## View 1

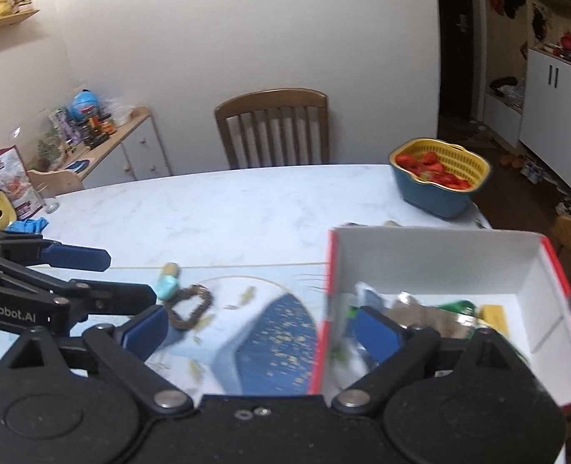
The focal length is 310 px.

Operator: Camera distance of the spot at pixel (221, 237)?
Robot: About 0.529m.
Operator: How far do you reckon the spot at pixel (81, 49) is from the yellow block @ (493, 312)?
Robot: About 1.668m.
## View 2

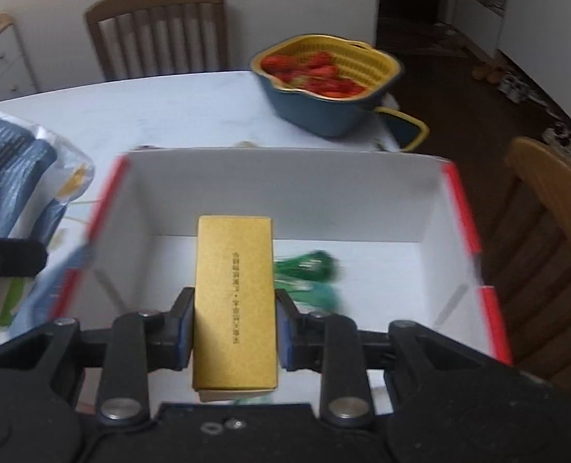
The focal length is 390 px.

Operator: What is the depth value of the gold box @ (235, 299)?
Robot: About 0.126m.
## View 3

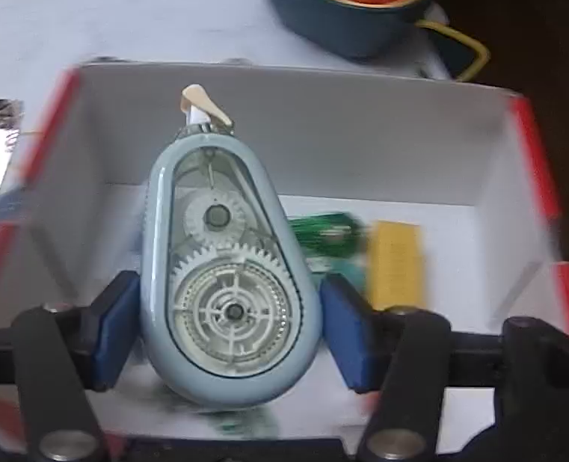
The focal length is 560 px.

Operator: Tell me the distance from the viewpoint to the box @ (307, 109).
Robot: About 0.338m.
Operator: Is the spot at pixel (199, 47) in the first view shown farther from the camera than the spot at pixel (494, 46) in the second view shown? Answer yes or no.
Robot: No.
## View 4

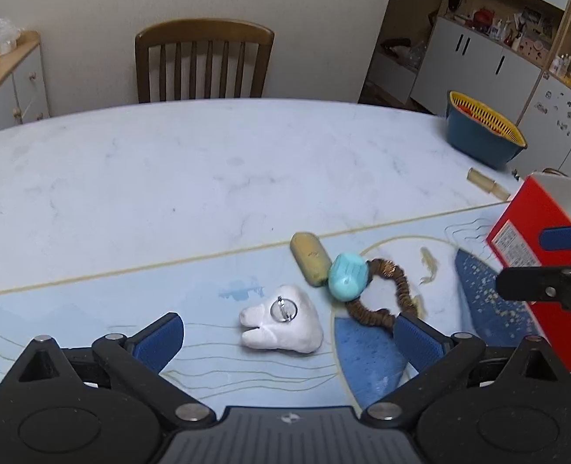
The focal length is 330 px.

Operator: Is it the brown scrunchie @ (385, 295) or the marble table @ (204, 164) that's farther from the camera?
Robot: The marble table.
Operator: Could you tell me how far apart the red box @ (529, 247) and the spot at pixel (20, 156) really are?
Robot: About 0.639m.
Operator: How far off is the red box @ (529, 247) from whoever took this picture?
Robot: About 0.298m.
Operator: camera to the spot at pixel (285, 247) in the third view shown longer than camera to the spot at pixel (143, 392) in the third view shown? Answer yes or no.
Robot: No.
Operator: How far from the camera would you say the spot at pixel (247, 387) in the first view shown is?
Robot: About 0.317m.
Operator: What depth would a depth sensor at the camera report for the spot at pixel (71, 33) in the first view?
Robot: About 0.954m.
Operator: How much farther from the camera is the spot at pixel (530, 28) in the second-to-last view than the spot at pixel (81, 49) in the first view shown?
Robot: 0.873m.
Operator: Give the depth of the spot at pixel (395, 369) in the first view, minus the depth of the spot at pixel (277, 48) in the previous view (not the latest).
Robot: -0.437m.
